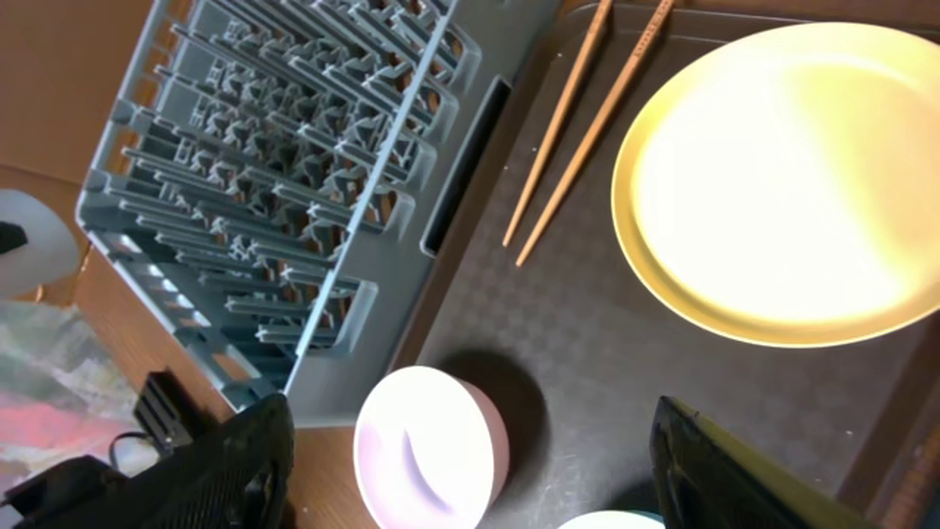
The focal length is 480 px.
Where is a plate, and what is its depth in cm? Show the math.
Pixel: (774, 193)
Endpoints: (775, 30), (775, 344)
Size in pixels = 344 - 30 = 314 px
Actual size ≈ 18.3 cm
Depth = focal length * actual size / size in pixels = 480 * 18.3 / 314 = 28.0 cm
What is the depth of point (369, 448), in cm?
36.0
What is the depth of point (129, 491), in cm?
6.6
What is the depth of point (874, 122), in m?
0.259
